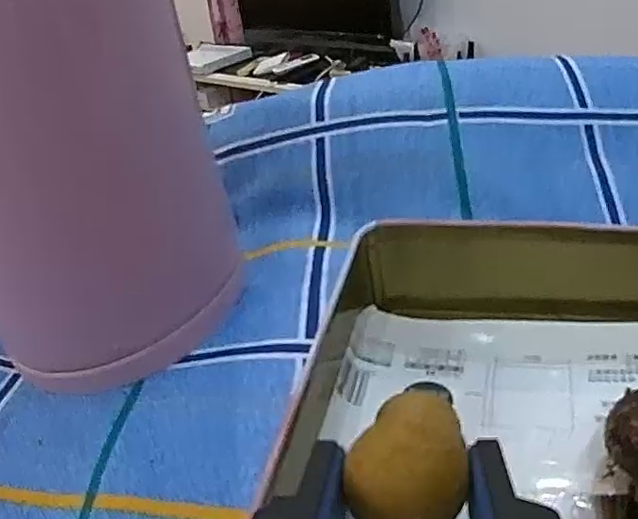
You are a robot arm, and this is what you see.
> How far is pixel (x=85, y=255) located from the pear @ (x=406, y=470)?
16.2 cm
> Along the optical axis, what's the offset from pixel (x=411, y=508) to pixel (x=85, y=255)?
11.5 cm
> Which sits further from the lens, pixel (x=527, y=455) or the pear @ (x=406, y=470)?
Pixel (x=527, y=455)
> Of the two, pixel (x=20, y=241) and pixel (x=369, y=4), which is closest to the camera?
Pixel (x=20, y=241)
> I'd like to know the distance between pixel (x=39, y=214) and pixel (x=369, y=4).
164.8 cm
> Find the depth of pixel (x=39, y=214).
20.0 cm
